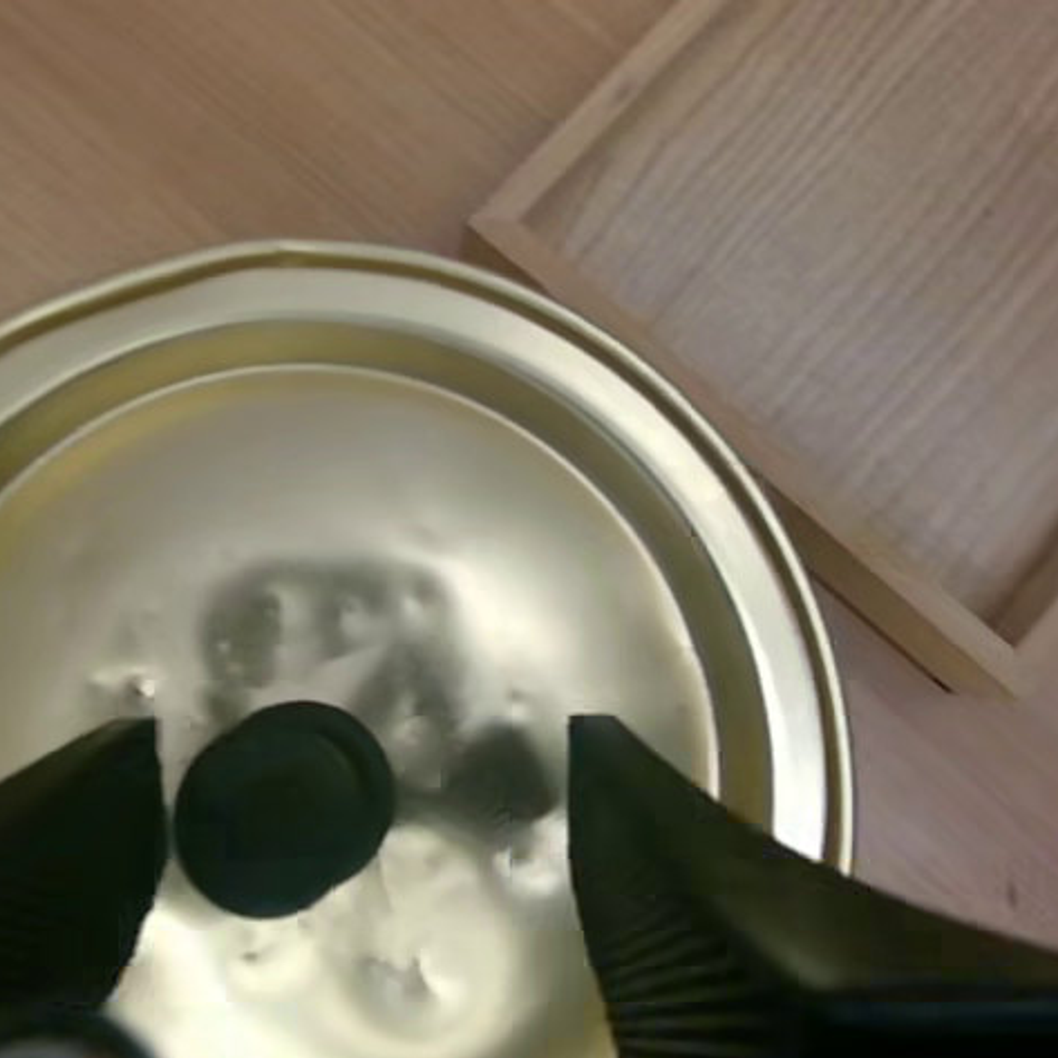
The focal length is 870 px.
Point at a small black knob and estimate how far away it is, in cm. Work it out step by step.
Location: (285, 810)
Endpoints: (189, 878), (376, 740)
Apparent size = sqrt((376 - 189)^2 + (878 - 740)^2) = 232 px
Real size ≈ 3.1 cm
Depth = focal length * real size / apparent size = 870 * 3.1 / 232 = 11.6 cm
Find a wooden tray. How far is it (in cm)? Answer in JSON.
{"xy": [860, 218], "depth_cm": 21.2}
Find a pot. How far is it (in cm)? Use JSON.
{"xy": [229, 482], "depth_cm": 13.9}
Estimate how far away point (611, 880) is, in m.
0.093
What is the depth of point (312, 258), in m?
0.137
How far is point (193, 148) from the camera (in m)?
0.217
